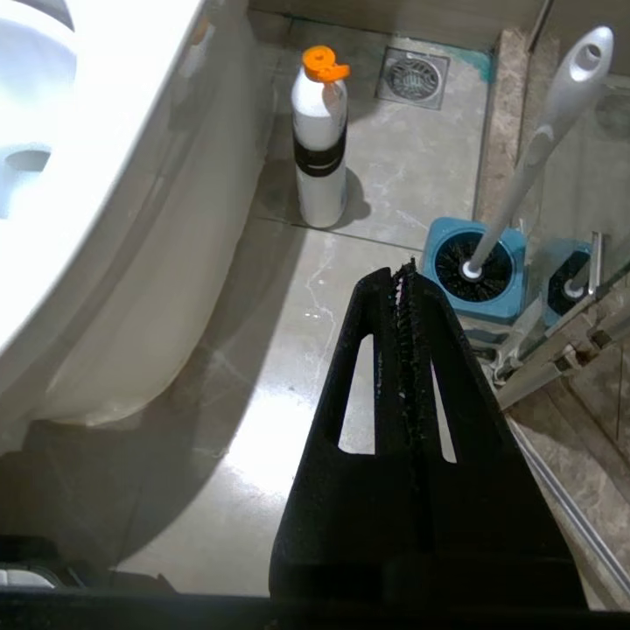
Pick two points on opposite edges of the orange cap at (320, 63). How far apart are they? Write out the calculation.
Real span ≈ 4.0 cm
Edges: (306, 50), (338, 80)
Span in the image = √((338 - 306)² + (80 - 50)²) = 44 px
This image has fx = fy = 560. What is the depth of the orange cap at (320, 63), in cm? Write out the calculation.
Depth = focal length × real span / span in the image = 560 × 4.0 / 44 = 50.9 cm
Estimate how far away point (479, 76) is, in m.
0.860
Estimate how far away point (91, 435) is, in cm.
66.6
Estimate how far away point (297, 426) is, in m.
0.674
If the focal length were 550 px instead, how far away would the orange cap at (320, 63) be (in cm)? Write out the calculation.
Depth = focal length × real span / span in the image = 550 × 4.0 / 44 = 50.0 cm
